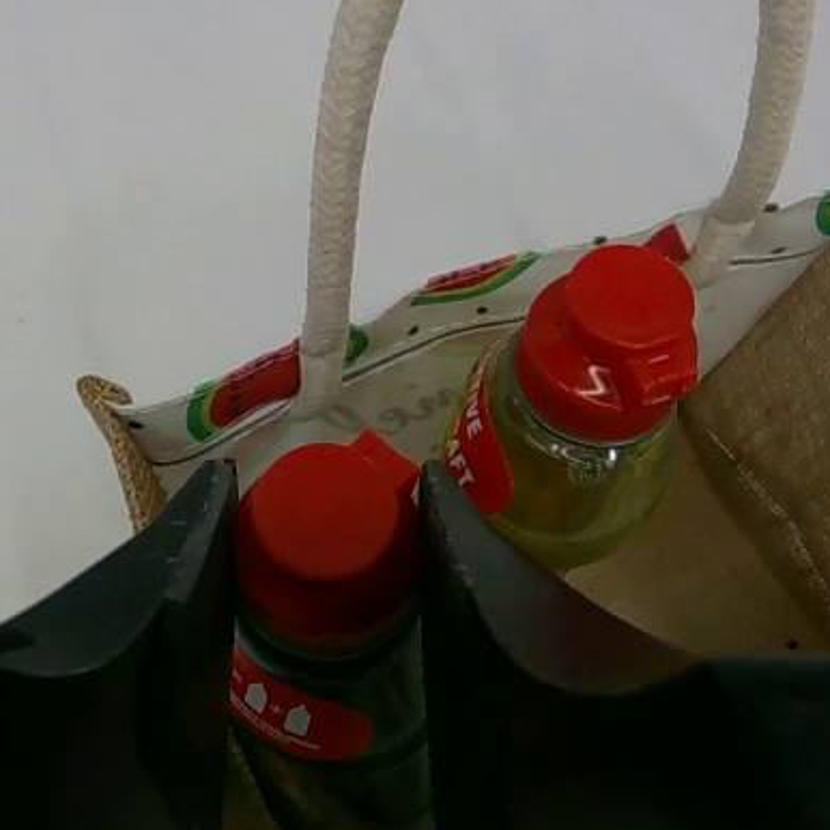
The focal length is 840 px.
Input: Tell me if the red cap at pixel column 605, row 358 would slide into a 0.01m opening without touching the sides.
(A) No (B) Yes
Output: (A) No
Input: What distance is the red cap at pixel column 605, row 358 from the camera at?
(A) 0.135m (B) 0.063m (C) 0.092m
Output: (A) 0.135m
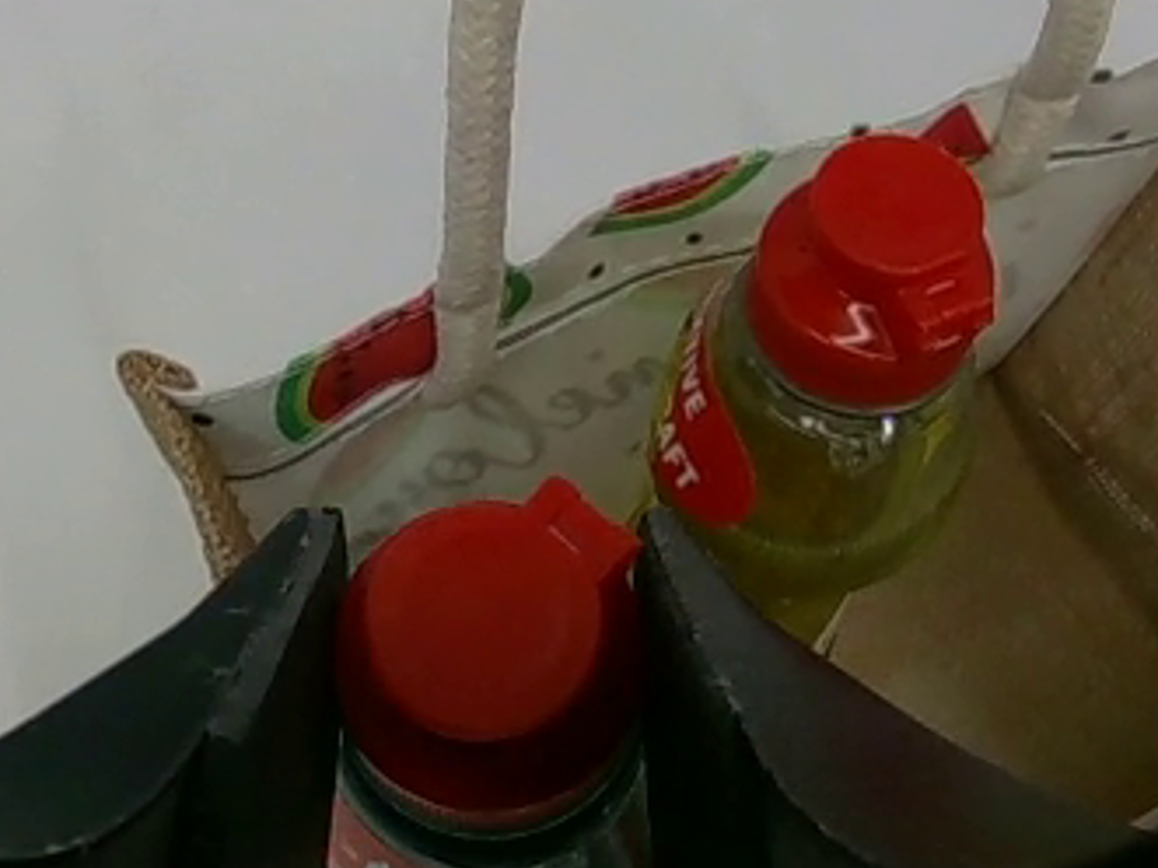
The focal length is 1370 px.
Input: What distance is the red cap at pixel column 869, row 278 from the camera at?
(A) 0.160m (B) 0.090m
Output: (A) 0.160m
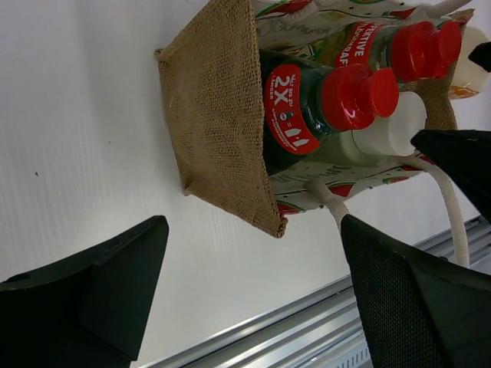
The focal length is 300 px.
Input: What distance is the canvas bag at pixel column 209, row 67 from the camera at?
(A) 0.116m (B) 0.041m (C) 0.069m (D) 0.194m
Output: (D) 0.194m
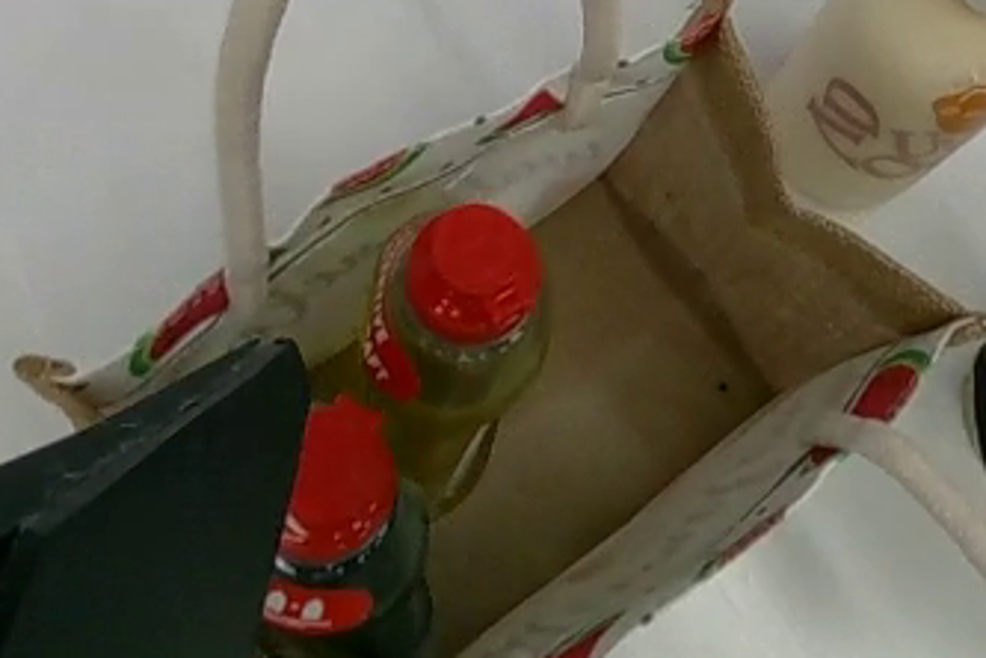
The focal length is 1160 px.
Input: What distance is the cream pump bottle at pixel column 934, row 37 from the camera at?
(A) 0.389m (B) 0.249m (C) 0.607m
Output: (A) 0.389m
